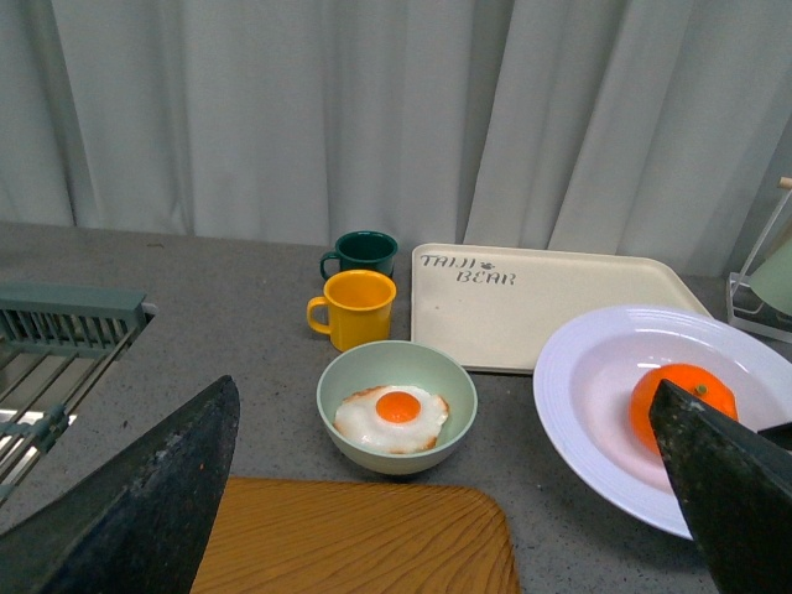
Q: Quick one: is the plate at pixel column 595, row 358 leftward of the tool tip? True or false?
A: False.
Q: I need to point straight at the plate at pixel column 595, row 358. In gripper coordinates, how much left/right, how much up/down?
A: Shift 173 millimetres to the right and 200 millimetres down.
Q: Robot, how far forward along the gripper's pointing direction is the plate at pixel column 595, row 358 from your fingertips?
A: That'd be 285 millimetres.
